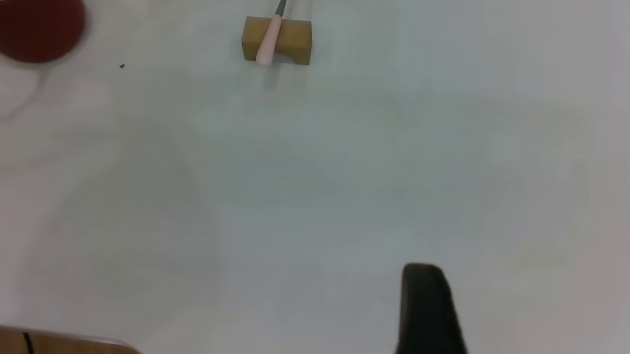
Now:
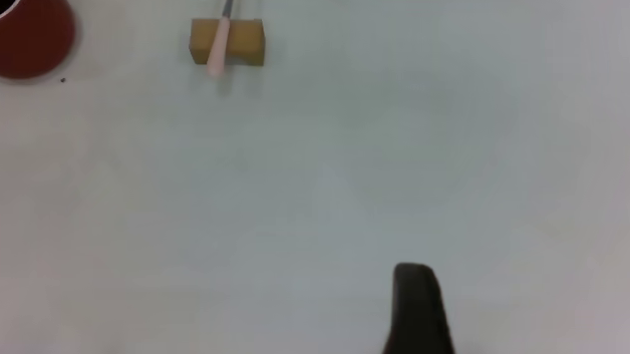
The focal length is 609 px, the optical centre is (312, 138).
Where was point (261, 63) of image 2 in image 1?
[306, 62]
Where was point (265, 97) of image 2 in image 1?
[308, 92]
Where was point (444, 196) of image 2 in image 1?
[477, 192]
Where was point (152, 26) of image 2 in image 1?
[209, 24]
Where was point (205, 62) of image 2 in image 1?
[254, 56]
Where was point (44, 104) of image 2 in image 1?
[102, 83]
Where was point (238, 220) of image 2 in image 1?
[274, 199]
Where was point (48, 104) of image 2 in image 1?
[106, 84]
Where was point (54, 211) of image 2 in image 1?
[100, 177]
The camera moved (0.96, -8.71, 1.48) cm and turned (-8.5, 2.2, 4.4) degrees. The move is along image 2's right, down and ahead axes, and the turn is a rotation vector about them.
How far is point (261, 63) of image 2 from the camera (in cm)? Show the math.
In image 1: (306, 62)
Lens distortion: small
Without the rotation = (306, 62) rotated by (8.5, -2.2, -4.4) degrees = (272, -31)
Disparity in y = -31 - 63 = -94 px
Pixels from centre = -31 - 138 = -169 px
Depth = (focal length * move down - pixels from centre * move ahead) / disparity = (609 * (-8.71) - (-169) * 1.48) / (-94) = (-5304.39 - (-250.12)) / (-94) = -5054.27 / (-94) = 53.8 cm
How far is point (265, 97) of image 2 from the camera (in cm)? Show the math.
In image 1: (308, 92)
Lens distortion: small
Without the rotation = (308, 92) rotated by (8.5, -2.2, -4.4) degrees = (277, 1)
Disparity in y = 1 - 97 = -96 px
Pixels from centre = 1 - 138 = -137 px
Depth = (focal length * move down - pixels from centre * move ahead) / disparity = (609 * (-8.71) - (-137) * 1.48) / (-96) = (-5304.39 - (-202.76)) / (-96) = -5101.63 / (-96) = 53.1 cm
